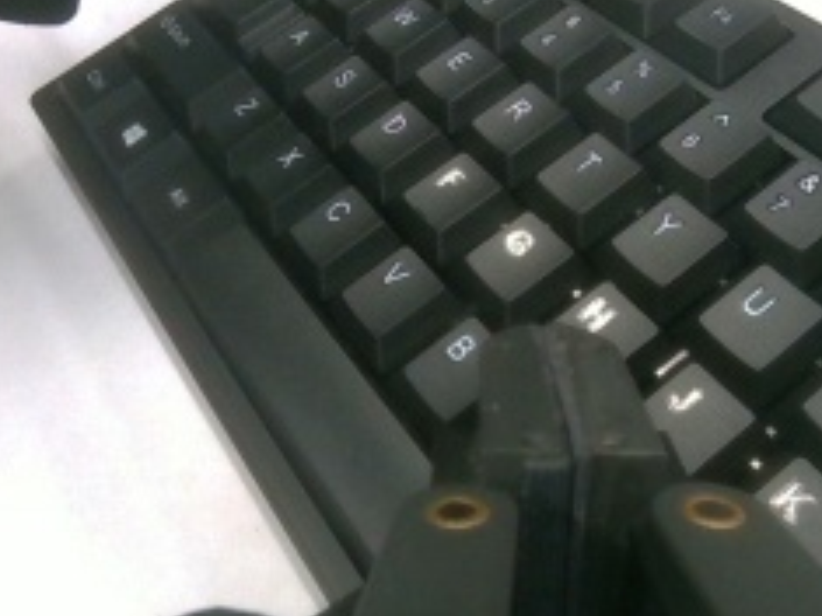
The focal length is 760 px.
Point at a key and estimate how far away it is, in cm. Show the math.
Pixel: (767, 330)
Edge pixels: (723, 375), (802, 296)
Size in the image = sqrt((802 - 723)**2 + (375 - 296)**2) = 112 px
Real size ~ 1.6 cm
Distance from the camera = focal length * real size / size in the image = 760 * 1.6 / 112 = 10.9 cm
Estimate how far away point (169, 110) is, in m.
0.166
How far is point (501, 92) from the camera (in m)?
0.145
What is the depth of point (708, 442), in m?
0.102
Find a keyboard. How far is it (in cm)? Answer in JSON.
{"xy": [463, 127], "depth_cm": 14.3}
